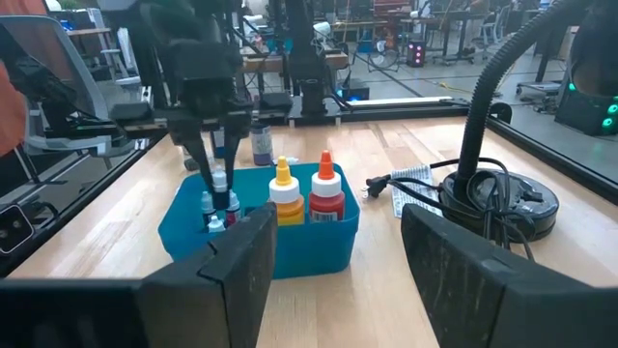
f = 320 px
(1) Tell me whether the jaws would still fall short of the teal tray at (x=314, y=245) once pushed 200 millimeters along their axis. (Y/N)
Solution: N
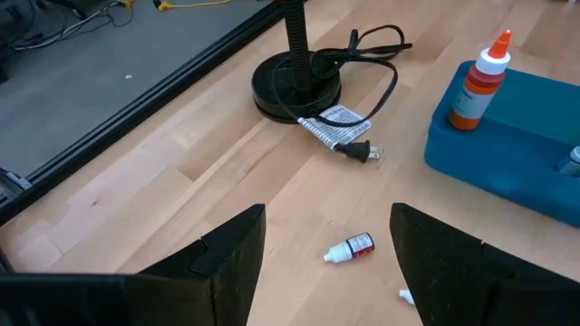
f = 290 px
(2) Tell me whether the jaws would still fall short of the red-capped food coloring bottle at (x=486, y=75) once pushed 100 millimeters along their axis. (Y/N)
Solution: Y
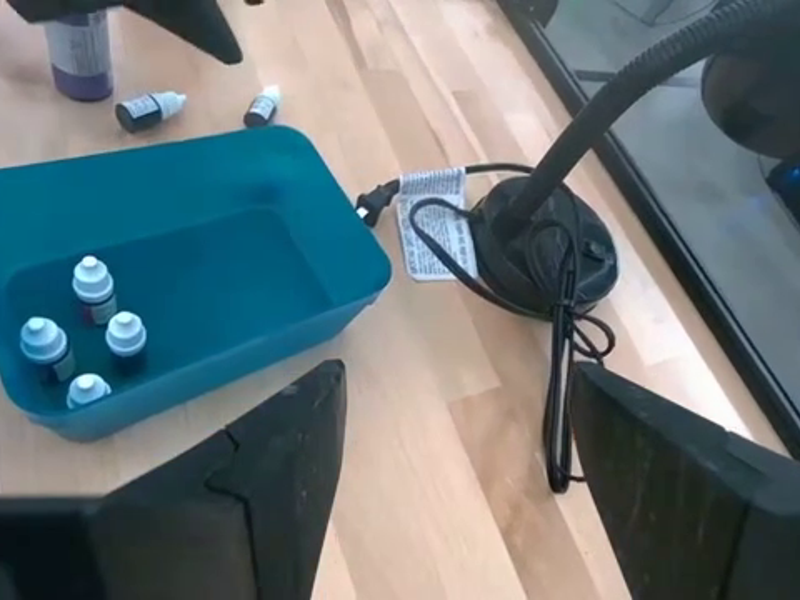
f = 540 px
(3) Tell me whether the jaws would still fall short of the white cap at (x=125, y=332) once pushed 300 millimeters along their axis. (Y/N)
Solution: N
